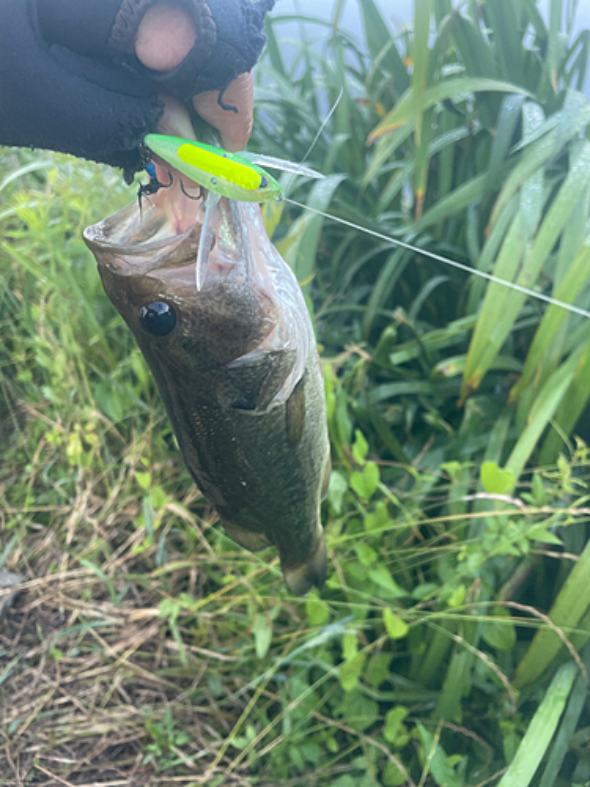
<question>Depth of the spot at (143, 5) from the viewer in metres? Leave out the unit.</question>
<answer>0.291</answer>
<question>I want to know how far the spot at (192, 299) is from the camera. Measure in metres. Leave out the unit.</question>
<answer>0.383</answer>
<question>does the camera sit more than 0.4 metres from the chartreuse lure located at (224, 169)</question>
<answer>no</answer>
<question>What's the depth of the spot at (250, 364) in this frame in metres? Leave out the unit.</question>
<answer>0.403</answer>
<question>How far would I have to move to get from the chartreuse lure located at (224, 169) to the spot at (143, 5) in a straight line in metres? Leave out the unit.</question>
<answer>0.084</answer>
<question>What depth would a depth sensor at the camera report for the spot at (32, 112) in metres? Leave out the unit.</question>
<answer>0.328</answer>
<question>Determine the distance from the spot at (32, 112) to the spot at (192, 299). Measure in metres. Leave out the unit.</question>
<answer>0.126</answer>
